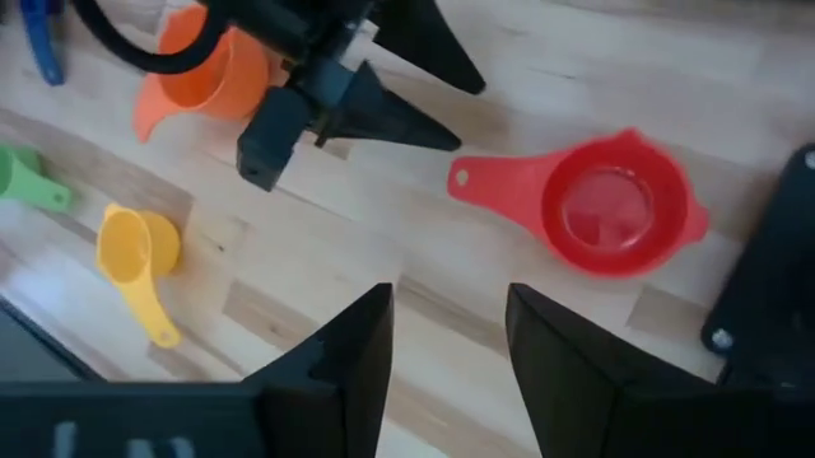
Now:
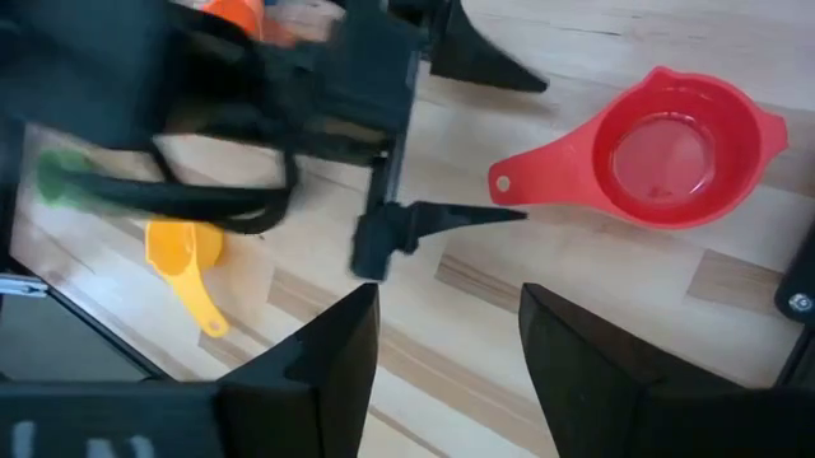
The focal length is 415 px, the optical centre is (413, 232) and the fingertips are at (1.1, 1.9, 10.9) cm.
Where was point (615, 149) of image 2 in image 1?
[567, 186]
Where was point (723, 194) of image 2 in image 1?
[652, 253]
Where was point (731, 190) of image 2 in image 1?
[659, 250]
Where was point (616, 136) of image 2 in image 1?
[571, 176]
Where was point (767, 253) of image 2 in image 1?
[698, 291]
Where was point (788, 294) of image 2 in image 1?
[712, 330]
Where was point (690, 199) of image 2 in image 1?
[625, 251]
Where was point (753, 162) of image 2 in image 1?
[679, 229]
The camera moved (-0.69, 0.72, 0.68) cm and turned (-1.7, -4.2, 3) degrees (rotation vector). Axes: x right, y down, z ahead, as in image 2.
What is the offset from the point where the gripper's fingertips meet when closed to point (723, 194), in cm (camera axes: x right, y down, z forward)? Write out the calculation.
In image 1: (652, 253)
Lens distortion: too large to triangulate
Depth by eye: about 21.0 cm
Right of the camera: about 15.9 cm
Down from the camera: about -2.0 cm
From the fingertips = (right, down, depth) - fingertips = (15.9, -2.0, 21.0) - (1.1, 1.9, 10.9) = (14.8, -3.9, 10.1) cm
Between the fingers? no
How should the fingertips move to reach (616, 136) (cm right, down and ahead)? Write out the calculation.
In image 1: (571, 176)
Lens distortion: small, but the shift is too small to rely on once the turn is undone
Depth by eye: about 24.4 cm
Right of the camera: about 12.1 cm
Down from the camera: about -5.7 cm
From the fingertips = (right, down, depth) - fingertips = (12.1, -5.7, 24.4) - (1.1, 1.9, 10.9) = (11.0, -7.6, 13.5) cm
Between the fingers? no
